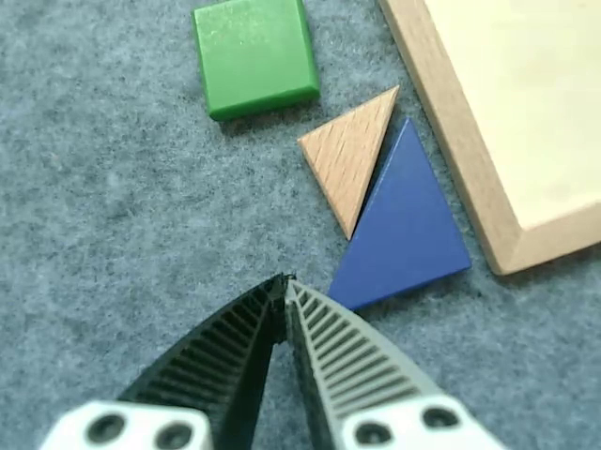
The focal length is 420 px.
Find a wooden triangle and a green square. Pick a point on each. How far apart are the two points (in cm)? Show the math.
Wooden triangle: pixel (349, 155), depth ≈ 12.4 cm
Green square: pixel (255, 55), depth ≈ 12.9 cm
Offset in the image plane ≈ 4.2 cm
Depth offset = 12.9 − 12.4 = 0.5 cm
Distance = √(offset in the image plane² + depth offset²) = √(4.2² + 0.5²) = 4.2 cm
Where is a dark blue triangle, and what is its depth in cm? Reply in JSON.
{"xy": [404, 226], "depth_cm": 12.0}
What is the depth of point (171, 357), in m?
0.093
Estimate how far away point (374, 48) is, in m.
0.134
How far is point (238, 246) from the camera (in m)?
0.135
